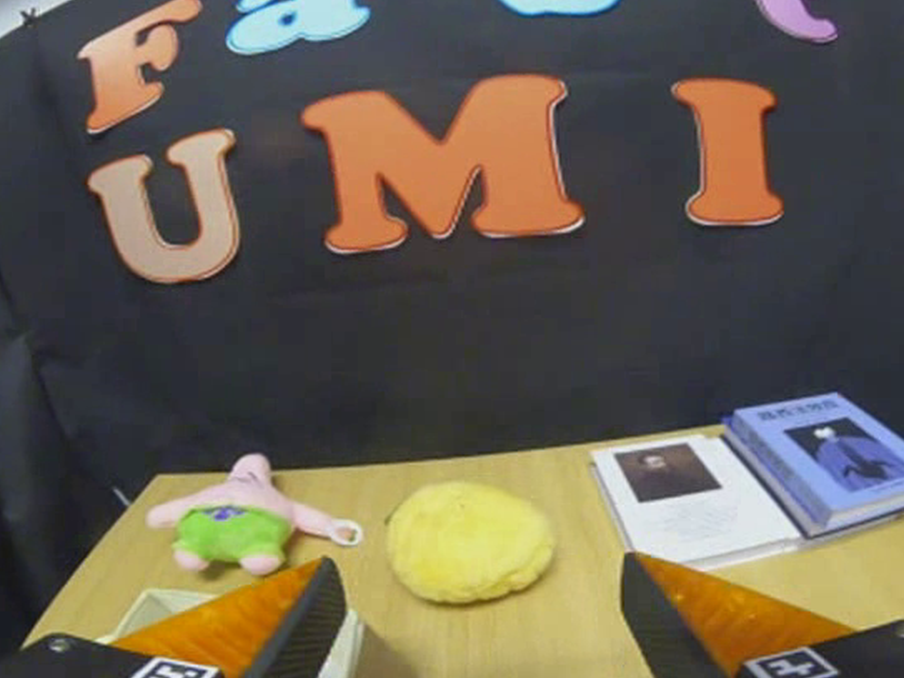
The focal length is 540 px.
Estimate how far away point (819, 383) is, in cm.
83.9
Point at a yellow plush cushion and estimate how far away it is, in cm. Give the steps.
Location: (468, 530)
Edges: (388, 542), (553, 542)
Size in pixels = 553 - 388 = 165 px
Physical size ~ 16.1 cm
Distance = focal length * physical size / size in pixels = 540 * 16.1 / 165 = 52.7 cm
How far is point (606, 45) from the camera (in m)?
0.616
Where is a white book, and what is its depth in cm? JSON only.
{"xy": [698, 513], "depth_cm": 58.8}
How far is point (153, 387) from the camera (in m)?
0.844
